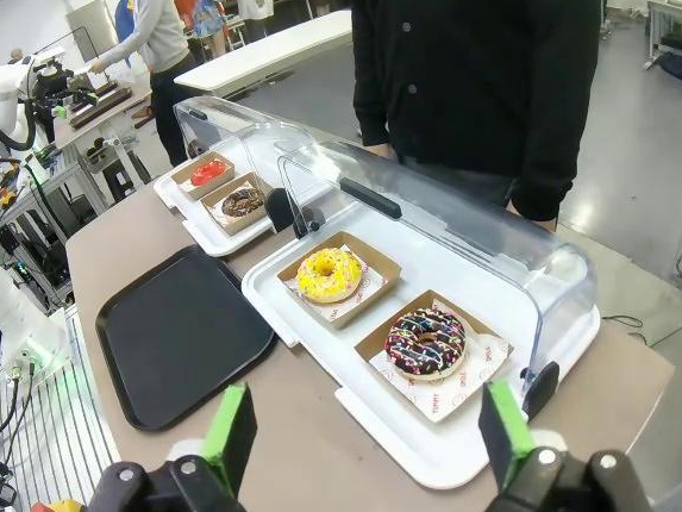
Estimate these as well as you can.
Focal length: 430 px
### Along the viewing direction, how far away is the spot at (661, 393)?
37.8 cm

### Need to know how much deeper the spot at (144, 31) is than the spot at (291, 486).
130.3 cm

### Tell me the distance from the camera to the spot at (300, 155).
57.7 cm

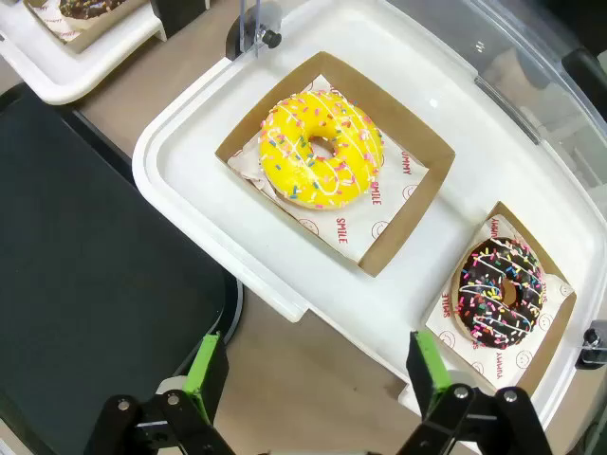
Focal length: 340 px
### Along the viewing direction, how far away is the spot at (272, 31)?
23.6 cm

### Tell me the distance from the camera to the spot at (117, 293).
23.5 cm

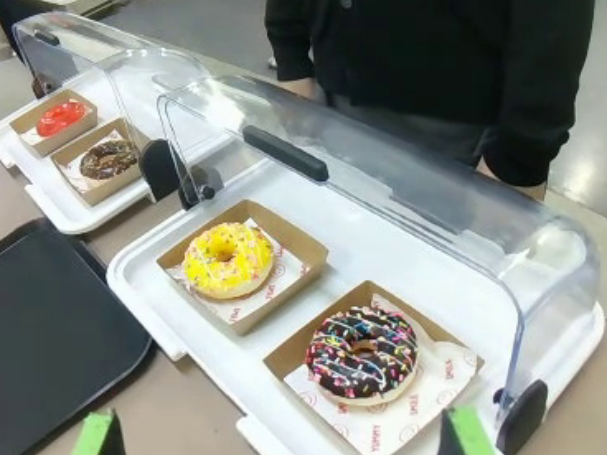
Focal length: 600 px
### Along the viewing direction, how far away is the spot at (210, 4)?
366.4 cm

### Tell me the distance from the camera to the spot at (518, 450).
42.8 cm

